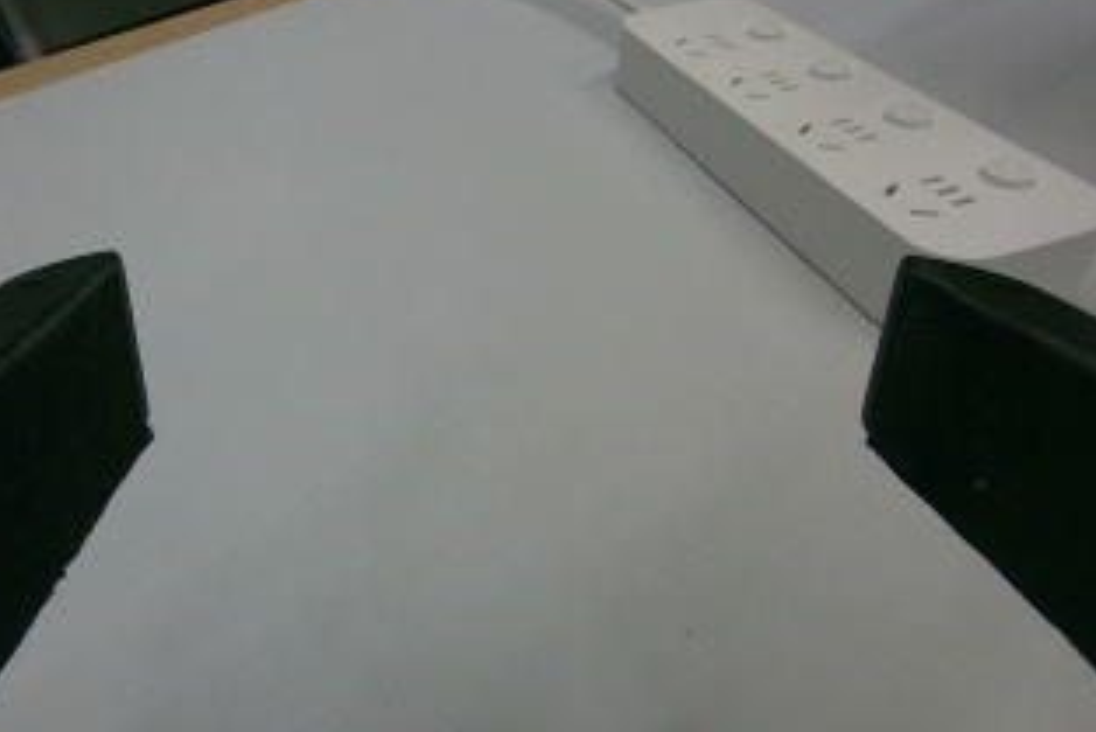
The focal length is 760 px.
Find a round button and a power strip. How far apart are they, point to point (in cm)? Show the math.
Round button: at (1006, 173), depth ≈ 23.4 cm
Power strip: at (866, 173), depth ≈ 24.3 cm
Offset across the image ≈ 3.9 cm
Depth offset = 24.3 - 23.4 = 0.9 cm
Total distance = √(offset across the image² + depth offset²) = √(3.9² + 0.9²) = 4.0 cm
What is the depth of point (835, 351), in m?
0.229
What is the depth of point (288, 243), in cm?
29.6
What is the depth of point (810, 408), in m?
0.213
